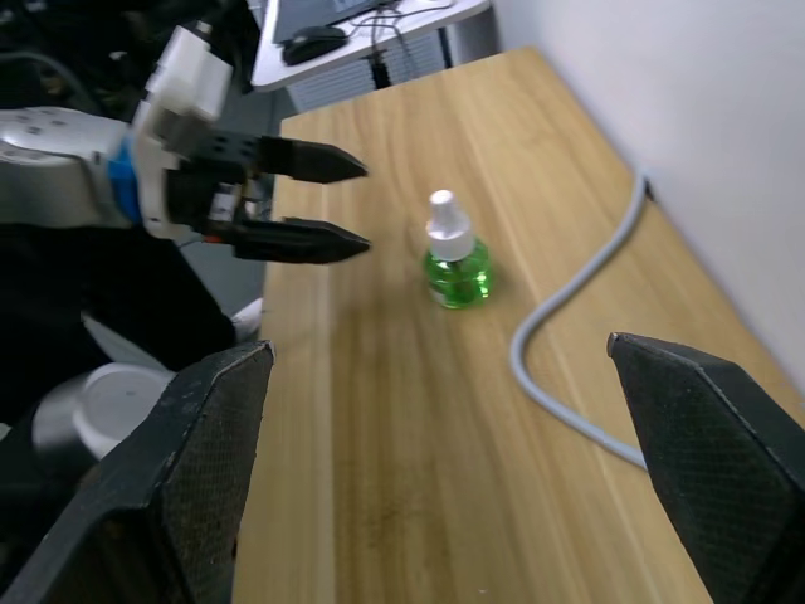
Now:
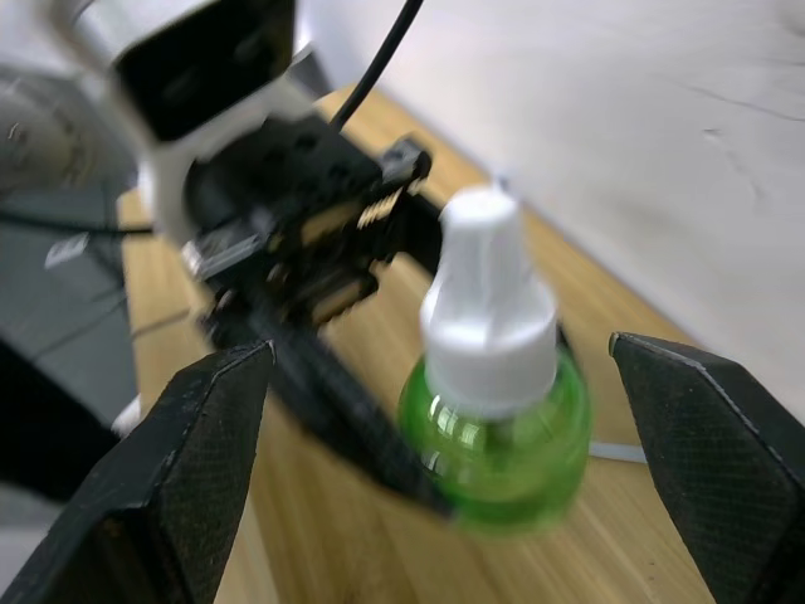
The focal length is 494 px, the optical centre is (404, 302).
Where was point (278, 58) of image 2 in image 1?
moved
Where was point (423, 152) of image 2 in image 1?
moved
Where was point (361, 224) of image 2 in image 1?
hidden
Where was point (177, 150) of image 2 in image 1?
moved
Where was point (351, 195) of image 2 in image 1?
moved
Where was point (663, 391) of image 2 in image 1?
on the gripper
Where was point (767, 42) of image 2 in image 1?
out of view
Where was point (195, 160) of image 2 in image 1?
moved
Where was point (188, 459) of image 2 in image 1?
on the gripper
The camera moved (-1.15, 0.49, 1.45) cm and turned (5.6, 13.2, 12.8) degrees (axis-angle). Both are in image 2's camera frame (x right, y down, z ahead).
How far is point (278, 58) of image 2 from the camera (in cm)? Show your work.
In image 1: it moved, so can't triangulate
Depth ~ 12.3 cm
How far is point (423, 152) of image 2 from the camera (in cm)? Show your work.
In image 1: it moved, so can't triangulate
Depth ~ 15.7 cm
